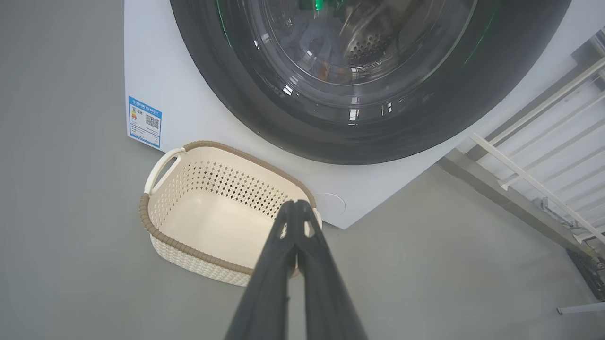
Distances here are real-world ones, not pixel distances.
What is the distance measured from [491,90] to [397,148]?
0.145 metres

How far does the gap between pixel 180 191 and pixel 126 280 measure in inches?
6.87

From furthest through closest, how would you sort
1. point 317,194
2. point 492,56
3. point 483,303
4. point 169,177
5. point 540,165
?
point 540,165 → point 483,303 → point 317,194 → point 169,177 → point 492,56

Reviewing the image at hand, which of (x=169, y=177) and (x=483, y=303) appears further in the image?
(x=483, y=303)

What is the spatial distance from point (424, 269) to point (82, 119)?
1008 millimetres

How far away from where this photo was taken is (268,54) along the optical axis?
364 millimetres

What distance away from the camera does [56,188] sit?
1.280 feet

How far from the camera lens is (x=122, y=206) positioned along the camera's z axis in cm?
42.7

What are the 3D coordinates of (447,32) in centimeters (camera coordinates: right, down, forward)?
(19.6, -17.9, 30.2)

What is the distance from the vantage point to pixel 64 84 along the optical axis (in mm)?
523

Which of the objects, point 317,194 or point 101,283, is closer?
point 101,283

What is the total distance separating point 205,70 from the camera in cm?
34.6

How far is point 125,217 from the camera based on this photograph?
0.419 meters

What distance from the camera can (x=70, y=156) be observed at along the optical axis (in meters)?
0.434

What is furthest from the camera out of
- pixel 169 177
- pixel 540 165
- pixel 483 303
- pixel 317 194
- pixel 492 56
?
pixel 540 165

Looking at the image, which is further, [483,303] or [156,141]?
[483,303]

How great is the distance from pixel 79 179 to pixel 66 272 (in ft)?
0.569

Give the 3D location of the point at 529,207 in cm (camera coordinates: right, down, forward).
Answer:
(148.5, 27.6, 144.7)

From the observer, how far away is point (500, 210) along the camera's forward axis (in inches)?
53.92

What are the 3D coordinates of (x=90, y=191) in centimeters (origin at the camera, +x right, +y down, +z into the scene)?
(-39.2, 4.8, 41.5)

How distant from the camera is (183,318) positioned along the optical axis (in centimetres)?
36.4

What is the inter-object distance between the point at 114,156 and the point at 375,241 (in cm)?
70.6

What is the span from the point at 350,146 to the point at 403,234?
55.5cm
